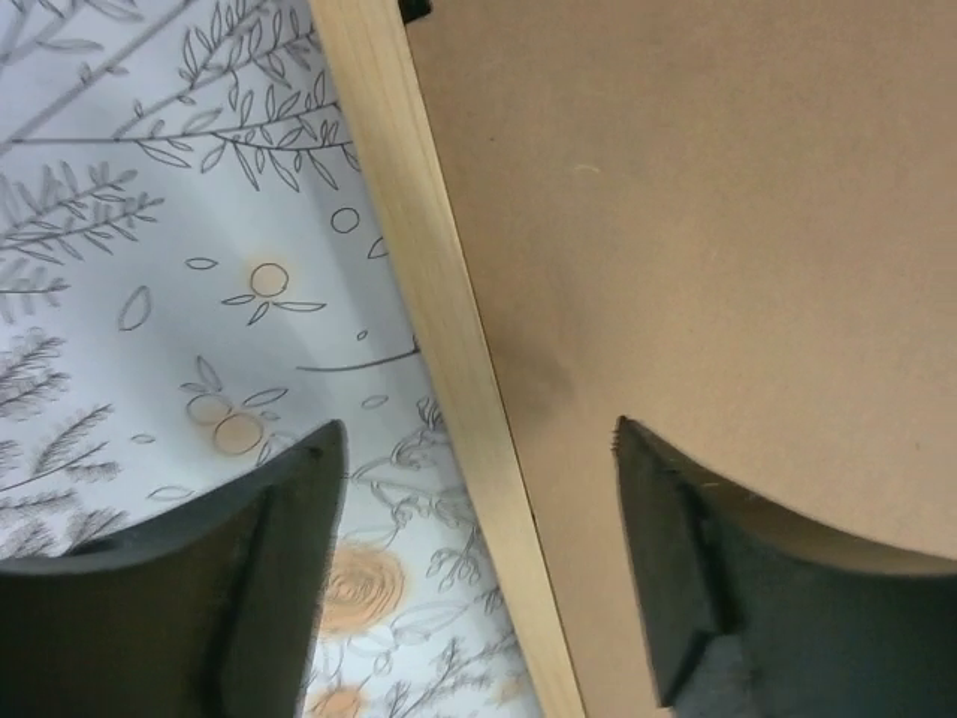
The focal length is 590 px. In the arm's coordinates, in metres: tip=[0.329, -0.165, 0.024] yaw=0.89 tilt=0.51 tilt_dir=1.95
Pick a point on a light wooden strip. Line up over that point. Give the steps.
Light wooden strip: at (361, 30)
Where the gripper would land: (468, 414)
Error right in the image ≈ -0.022 m
Error up in the image ≈ 0.092 m
Image right, in the arm's axes = (cos(yaw), sin(yaw)) = (cos(0.89), sin(0.89)) = (0.629, 0.777)
Image up, in the arm's axes = (-sin(yaw), cos(yaw)) = (-0.777, 0.629)
Move = error right * image right + error up * image up = -0.022 * (0.629, 0.777) + 0.092 * (-0.777, 0.629) = (-0.085, 0.041) m
Target = tip + move = (0.329, -0.165) + (-0.085, 0.041) = (0.244, -0.124) m
Distance to move = sqrt((-0.085)^2 + 0.041^2) = 0.094 m
Lined up to begin with (within 0.02 m)? 0.094 >= 0.02, so no
